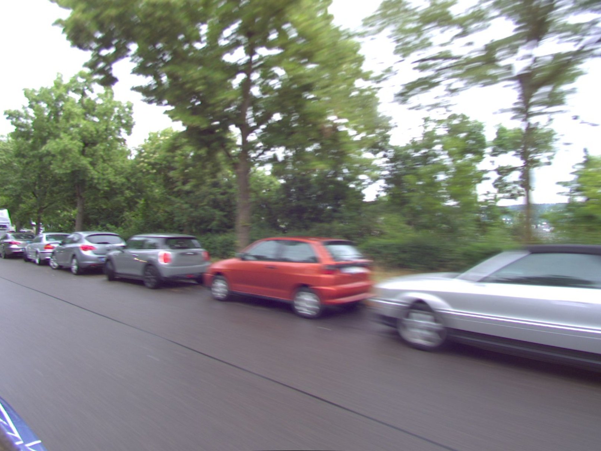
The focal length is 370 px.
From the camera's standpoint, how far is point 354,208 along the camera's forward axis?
18.3 metres

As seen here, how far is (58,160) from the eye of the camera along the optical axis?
58.8 feet

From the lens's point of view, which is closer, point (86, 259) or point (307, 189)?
point (86, 259)

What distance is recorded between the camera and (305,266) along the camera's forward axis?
6483 millimetres

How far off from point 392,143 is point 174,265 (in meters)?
10.1

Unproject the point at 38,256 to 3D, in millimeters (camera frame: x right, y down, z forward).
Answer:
(-11436, 1315, 16370)

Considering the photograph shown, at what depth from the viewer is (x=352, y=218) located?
15719 mm

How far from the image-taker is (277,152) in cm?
1046

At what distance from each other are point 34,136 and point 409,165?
62.6ft

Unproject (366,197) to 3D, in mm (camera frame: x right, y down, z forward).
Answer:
(2975, -1199, 16746)

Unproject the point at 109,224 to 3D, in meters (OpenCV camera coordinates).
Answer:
(-15.01, -0.03, 29.36)

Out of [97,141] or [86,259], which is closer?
[86,259]

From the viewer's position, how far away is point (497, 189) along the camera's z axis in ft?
54.6

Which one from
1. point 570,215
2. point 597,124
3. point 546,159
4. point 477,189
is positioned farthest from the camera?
point 546,159

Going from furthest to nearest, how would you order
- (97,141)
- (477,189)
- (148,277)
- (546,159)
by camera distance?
(97,141) → (546,159) → (477,189) → (148,277)

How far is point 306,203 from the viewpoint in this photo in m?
16.1

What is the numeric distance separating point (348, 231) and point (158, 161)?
11309mm

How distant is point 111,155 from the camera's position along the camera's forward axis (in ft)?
69.2

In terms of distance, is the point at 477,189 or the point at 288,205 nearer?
the point at 477,189

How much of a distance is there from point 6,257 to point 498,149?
26.3 meters

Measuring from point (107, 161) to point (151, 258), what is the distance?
13.3m

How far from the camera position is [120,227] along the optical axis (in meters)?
33.0

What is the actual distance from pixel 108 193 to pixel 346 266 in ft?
59.5
